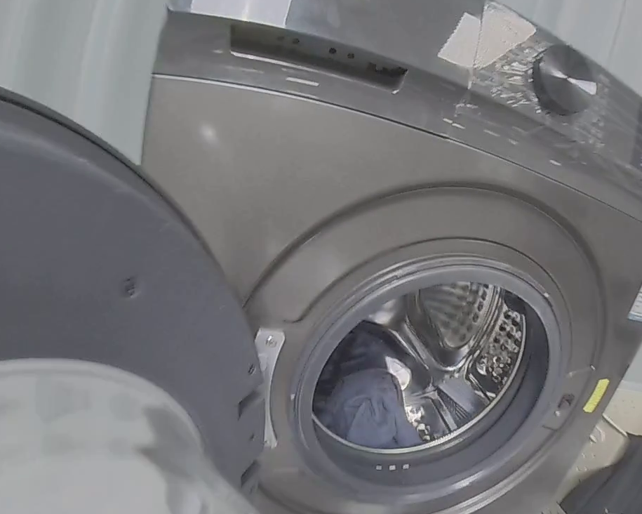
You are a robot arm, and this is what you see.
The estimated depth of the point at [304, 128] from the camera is 25.8 centimeters.
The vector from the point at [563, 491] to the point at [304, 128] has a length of 87.0 centimeters.
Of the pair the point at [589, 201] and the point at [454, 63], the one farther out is the point at [589, 201].
